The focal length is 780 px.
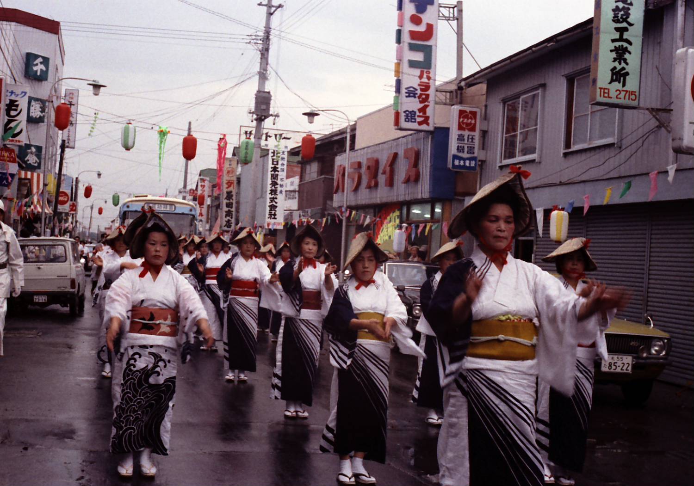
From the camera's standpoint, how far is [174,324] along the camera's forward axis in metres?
5.83

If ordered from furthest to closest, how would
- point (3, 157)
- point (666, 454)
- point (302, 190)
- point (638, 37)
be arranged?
point (302, 190), point (3, 157), point (638, 37), point (666, 454)

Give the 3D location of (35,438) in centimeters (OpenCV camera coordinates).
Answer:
(-262, 164, 655)

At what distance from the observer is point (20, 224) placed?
30562 millimetres

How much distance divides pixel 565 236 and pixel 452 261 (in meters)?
7.64

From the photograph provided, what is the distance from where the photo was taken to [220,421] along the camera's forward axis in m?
7.63

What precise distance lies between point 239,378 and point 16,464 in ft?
15.4

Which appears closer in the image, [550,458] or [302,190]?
[550,458]

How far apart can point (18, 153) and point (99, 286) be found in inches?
652

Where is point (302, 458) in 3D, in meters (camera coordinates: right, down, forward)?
(-0.37, 1.78, 6.43)

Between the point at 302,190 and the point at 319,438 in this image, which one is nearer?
the point at 319,438

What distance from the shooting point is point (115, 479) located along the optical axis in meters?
5.58

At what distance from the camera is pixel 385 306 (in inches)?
247

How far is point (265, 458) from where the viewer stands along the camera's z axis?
6.34 meters

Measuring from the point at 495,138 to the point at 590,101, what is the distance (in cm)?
715

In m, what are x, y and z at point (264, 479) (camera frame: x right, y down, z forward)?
(-0.61, 1.74, 5.74)

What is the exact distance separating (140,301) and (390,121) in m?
25.2

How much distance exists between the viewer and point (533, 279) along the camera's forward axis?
13.4ft

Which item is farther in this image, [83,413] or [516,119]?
[516,119]

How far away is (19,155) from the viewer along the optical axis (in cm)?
2528

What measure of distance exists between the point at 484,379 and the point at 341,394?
2.38 metres

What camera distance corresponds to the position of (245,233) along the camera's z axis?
34.4 ft

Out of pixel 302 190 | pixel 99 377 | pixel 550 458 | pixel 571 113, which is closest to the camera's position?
pixel 550 458
